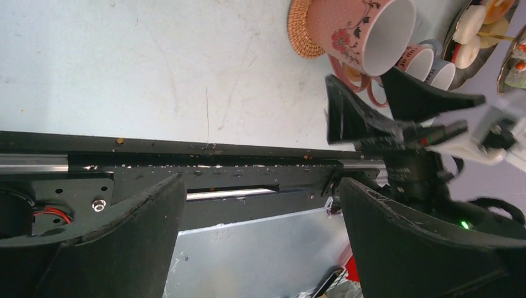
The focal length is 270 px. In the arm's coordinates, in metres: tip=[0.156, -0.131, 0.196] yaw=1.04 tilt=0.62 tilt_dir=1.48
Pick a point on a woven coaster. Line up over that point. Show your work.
Woven coaster: at (306, 48)
Where the gripper would land: (163, 76)
Offset right in the image ≈ 0.189 m
Offset up in the image ≈ 0.001 m
Image right, in the arm's axes = (cos(yaw), sin(yaw)) = (cos(1.04), sin(1.04)) = (0.506, 0.862)
Image up, in the arm's axes = (-sin(yaw), cos(yaw)) = (-0.862, 0.506)
Move = offset right × image right + offset up × image up = 0.189 × (0.506, 0.862) + 0.001 × (-0.862, 0.506) = (0.095, 0.163) m
New position = tip + move = (0.156, -0.131) + (0.095, 0.163) = (0.251, 0.032) m
Distance to move = √(0.095² + 0.163²) = 0.189 m
Lined up before the move (within 0.02 m)? 0.189 ≥ 0.02, so no
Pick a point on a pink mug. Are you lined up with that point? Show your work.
Pink mug: at (360, 29)
Where the gripper would land: (163, 76)
Offset right in the image ≈ 0.171 m
Offset up in the image ≈ 0.045 m
Image right, in the arm's axes = (cos(yaw), sin(yaw)) = (cos(1.04), sin(1.04)) = (0.506, 0.862)
Image up, in the arm's axes = (-sin(yaw), cos(yaw)) = (-0.862, 0.506)
Move = offset right × image right + offset up × image up = 0.171 × (0.506, 0.862) + 0.045 × (-0.862, 0.506) = (0.048, 0.170) m
New position = tip + move = (0.156, -0.131) + (0.048, 0.170) = (0.204, 0.039) m
Distance to move = √(0.048² + 0.170²) = 0.177 m
Lined up (within 0.02 m)? 0.177 ≥ 0.02, so no
